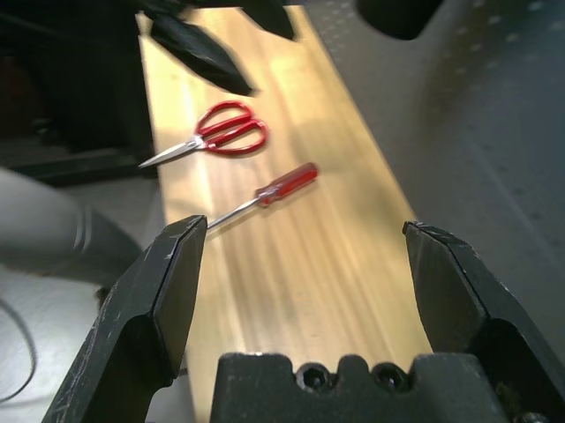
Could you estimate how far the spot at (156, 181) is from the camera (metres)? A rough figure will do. 1.12 metres
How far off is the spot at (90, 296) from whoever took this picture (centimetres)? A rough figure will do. 93 centimetres
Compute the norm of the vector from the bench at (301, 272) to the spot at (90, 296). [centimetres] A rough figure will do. 78 centimetres
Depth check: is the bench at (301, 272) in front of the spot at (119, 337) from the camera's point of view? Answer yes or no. no
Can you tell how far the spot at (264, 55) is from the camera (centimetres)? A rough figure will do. 56 centimetres
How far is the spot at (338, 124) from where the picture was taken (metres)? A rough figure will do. 0.49 metres
